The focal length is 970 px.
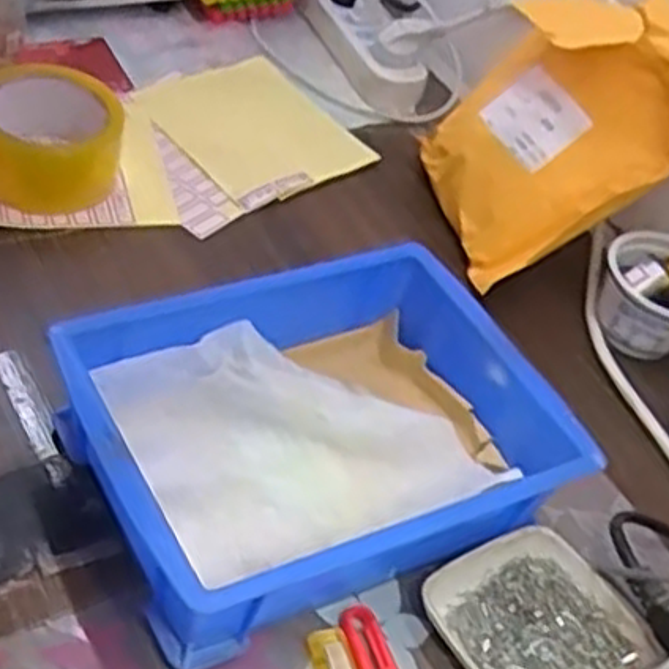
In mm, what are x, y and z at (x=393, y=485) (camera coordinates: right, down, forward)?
(32, 85, 549)

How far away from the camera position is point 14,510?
487 mm

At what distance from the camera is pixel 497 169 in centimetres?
71.6

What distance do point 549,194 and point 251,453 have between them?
0.981 feet

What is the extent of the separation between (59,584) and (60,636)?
0.092 ft

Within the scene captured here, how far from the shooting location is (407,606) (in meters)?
0.517

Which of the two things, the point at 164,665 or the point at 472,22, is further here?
the point at 472,22

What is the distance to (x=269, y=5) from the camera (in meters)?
0.894

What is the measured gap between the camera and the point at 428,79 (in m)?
0.857

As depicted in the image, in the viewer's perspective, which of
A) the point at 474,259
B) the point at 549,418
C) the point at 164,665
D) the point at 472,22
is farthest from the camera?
the point at 472,22

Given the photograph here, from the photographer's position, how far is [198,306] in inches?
21.11

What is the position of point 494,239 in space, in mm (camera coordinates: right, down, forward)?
(109, -64, 713)

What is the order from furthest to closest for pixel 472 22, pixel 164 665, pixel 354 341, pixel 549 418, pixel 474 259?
pixel 472 22 > pixel 474 259 > pixel 354 341 > pixel 549 418 > pixel 164 665

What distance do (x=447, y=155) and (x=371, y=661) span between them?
0.401m

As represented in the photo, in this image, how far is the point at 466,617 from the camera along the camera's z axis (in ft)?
1.658

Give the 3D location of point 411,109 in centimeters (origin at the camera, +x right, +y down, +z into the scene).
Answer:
(6.1, -18.7, 86.2)

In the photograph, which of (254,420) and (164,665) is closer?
(164,665)

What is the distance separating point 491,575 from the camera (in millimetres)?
524

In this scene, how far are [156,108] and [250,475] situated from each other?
1.217 ft

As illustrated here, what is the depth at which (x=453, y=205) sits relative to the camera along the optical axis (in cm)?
73.9

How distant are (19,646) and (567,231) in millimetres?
452

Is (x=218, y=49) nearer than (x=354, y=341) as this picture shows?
No

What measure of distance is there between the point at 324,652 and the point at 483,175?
0.379 metres
